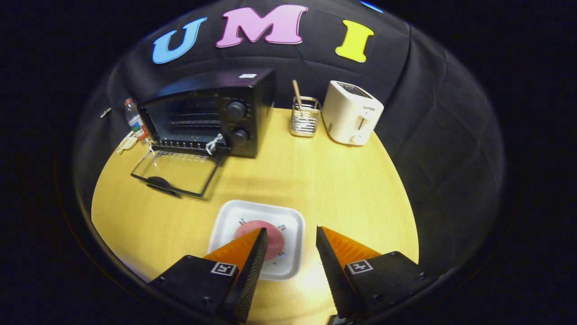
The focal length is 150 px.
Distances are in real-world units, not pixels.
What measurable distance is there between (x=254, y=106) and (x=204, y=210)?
0.784 feet

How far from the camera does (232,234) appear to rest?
20.8cm

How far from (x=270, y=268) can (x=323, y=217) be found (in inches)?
5.75

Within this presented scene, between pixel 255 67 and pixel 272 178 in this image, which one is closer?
pixel 272 178

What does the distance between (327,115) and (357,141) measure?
14.1cm

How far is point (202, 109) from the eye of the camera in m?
0.37

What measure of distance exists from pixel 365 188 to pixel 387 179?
0.300 ft

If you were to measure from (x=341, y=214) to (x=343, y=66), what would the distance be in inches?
25.74

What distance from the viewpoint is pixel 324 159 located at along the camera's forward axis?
13.98 inches

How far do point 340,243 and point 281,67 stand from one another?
670mm

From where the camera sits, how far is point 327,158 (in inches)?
14.19

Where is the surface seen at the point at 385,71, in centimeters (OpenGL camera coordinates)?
(45.1, 51.7, -43.7)

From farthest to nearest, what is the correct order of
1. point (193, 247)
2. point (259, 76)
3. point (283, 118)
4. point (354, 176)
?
point (283, 118), point (354, 176), point (259, 76), point (193, 247)

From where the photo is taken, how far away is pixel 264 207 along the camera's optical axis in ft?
0.79

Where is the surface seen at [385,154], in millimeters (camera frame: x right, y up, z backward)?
(302, 39, -404)

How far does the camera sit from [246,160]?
32.2cm

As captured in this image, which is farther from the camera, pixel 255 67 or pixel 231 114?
pixel 255 67

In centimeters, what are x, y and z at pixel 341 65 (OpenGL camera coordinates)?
(21.4, 49.9, -45.9)

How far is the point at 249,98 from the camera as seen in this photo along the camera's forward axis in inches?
8.47

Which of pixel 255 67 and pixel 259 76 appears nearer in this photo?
pixel 259 76

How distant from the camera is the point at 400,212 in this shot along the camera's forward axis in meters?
0.26

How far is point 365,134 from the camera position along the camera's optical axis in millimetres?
368

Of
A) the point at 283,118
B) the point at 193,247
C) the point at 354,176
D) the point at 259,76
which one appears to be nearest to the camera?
the point at 193,247
